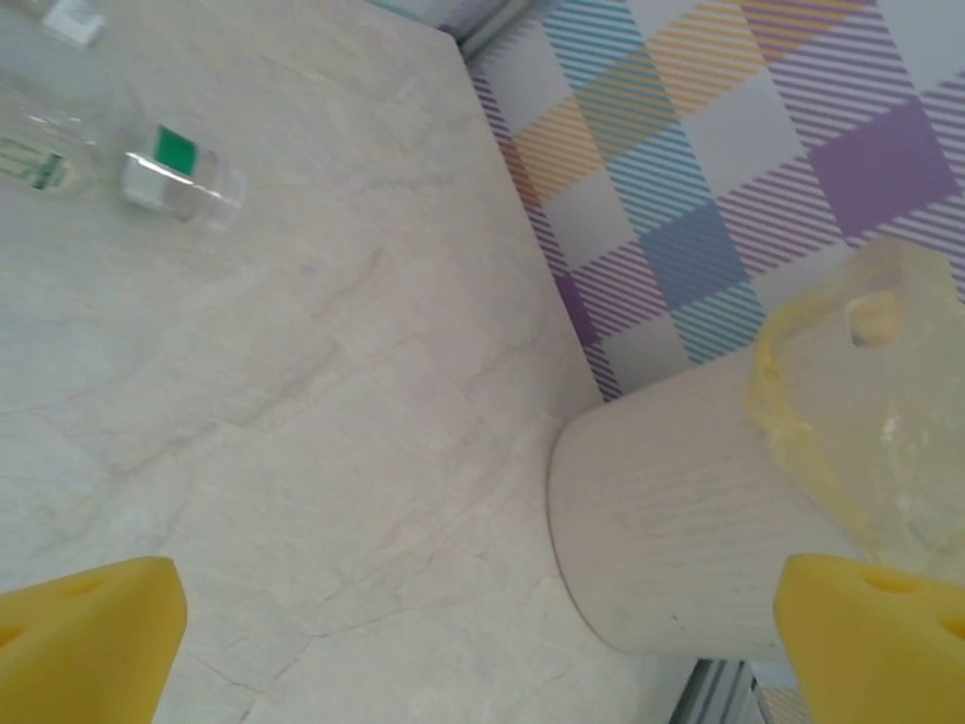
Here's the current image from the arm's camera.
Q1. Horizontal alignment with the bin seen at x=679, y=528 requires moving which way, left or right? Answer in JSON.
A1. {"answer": "right"}

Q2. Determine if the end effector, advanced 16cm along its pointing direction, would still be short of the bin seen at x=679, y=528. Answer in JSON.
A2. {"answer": true}

